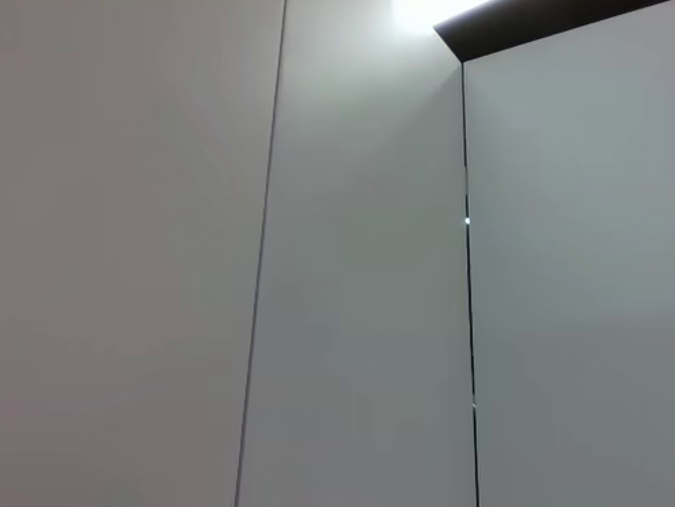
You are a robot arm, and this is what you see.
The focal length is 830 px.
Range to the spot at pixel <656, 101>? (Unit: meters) Roughly 0.964 meters.
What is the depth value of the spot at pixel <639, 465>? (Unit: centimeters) That's 85.6 centimeters.
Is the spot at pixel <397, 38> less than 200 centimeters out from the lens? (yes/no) yes
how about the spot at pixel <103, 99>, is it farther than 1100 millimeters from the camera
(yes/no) no
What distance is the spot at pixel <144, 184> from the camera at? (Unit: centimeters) It's about 56.2 centimeters away.
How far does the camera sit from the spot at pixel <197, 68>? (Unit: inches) Depth: 25.0 inches.
